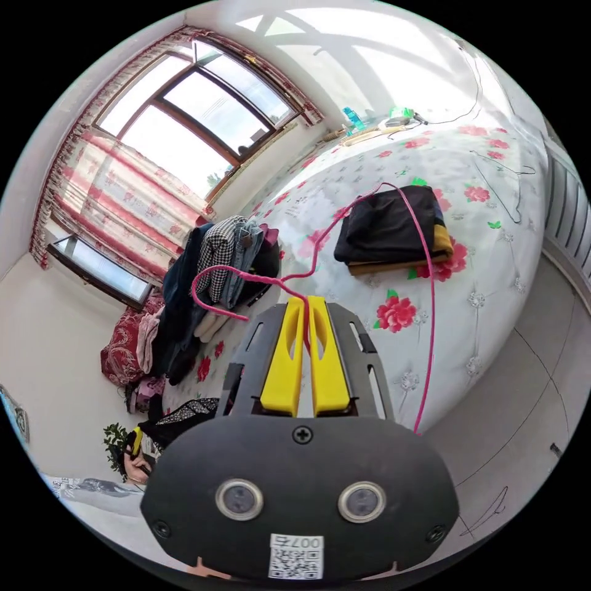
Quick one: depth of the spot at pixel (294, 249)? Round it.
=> 29 inches
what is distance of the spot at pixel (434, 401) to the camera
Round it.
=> 9 inches
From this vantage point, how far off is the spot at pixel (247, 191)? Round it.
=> 61 inches
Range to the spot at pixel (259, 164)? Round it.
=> 56 inches
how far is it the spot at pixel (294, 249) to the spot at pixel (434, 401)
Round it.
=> 28 inches
